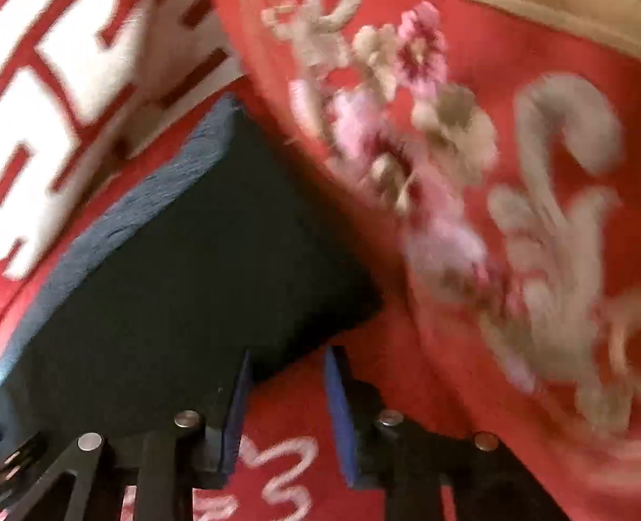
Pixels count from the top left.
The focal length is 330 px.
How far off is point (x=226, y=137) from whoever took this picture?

6.8 inches.

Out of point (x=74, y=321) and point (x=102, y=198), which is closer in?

Point (x=74, y=321).

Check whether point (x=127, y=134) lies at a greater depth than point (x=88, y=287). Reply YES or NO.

YES.

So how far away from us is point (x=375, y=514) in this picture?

4.5 inches.

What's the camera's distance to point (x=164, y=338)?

6.6 inches.

